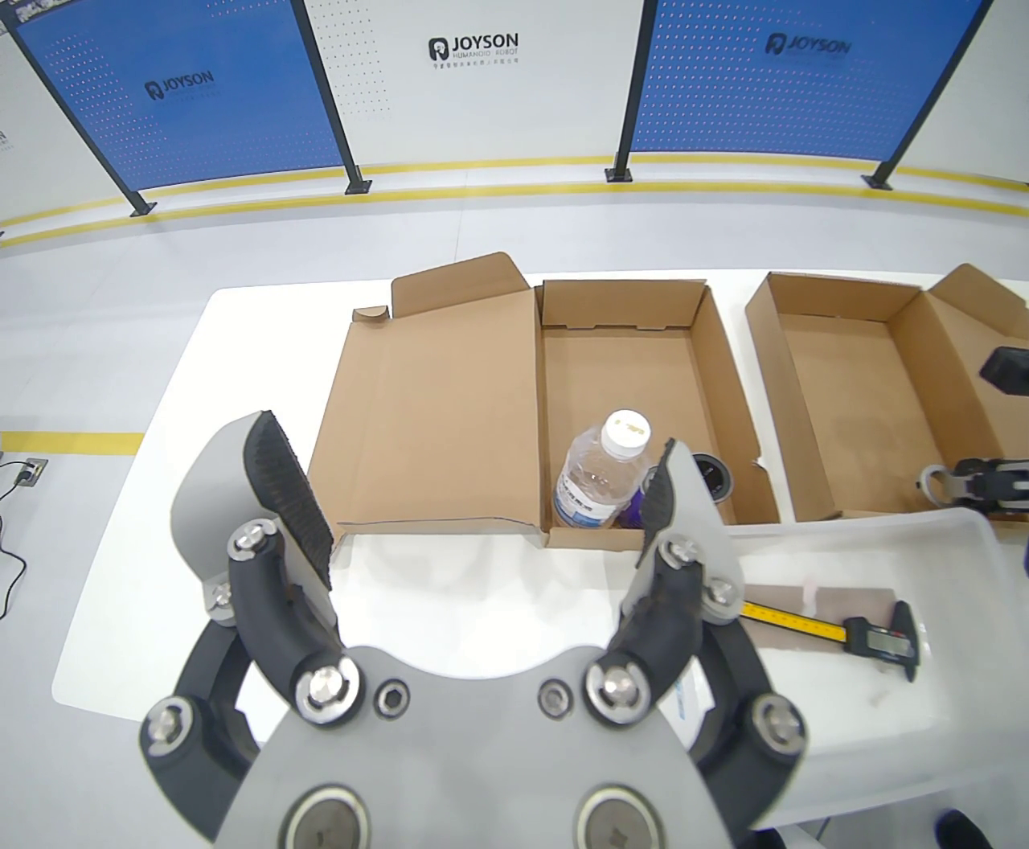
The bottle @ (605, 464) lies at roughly 0.29 m from the camera.
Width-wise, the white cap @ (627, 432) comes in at 0.03 m.
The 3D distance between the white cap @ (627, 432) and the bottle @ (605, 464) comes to 0.04 m.
